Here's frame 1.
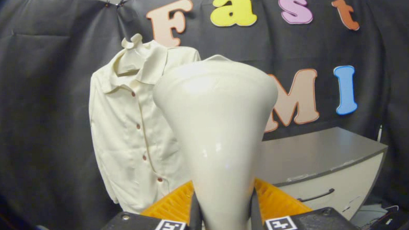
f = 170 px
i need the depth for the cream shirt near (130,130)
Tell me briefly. Roughly 37.9 centimetres.
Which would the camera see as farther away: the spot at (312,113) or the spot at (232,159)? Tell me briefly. The spot at (312,113) sits farther back.
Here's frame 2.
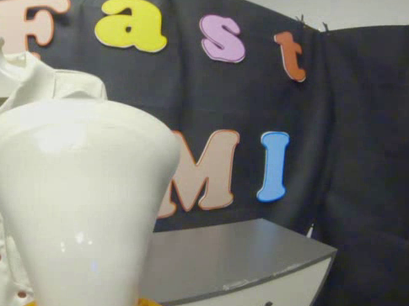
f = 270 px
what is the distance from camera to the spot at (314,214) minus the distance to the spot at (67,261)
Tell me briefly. The spot at (314,214) is farther by 106.9 centimetres.
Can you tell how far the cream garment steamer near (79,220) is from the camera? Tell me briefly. Roughly 8.6 centimetres.
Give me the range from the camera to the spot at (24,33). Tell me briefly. Roughly 55.0 centimetres from the viewpoint.
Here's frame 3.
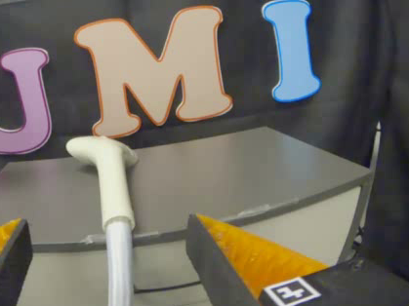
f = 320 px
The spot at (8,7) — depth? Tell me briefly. Roughly 54.7 centimetres from the viewpoint.
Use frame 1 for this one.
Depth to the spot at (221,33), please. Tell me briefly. 71.1 centimetres from the camera.
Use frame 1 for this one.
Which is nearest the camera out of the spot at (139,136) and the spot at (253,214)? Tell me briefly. The nearer one is the spot at (253,214).
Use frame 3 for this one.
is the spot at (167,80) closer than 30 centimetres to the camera no
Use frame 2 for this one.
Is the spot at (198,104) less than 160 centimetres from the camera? yes
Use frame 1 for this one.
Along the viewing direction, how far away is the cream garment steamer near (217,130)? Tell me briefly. The cream garment steamer near (217,130) sits about 10.1 centimetres away.
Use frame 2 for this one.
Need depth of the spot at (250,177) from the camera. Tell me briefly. The depth is 92.6 centimetres.
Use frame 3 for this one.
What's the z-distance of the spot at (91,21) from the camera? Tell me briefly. 61.7 centimetres or so.
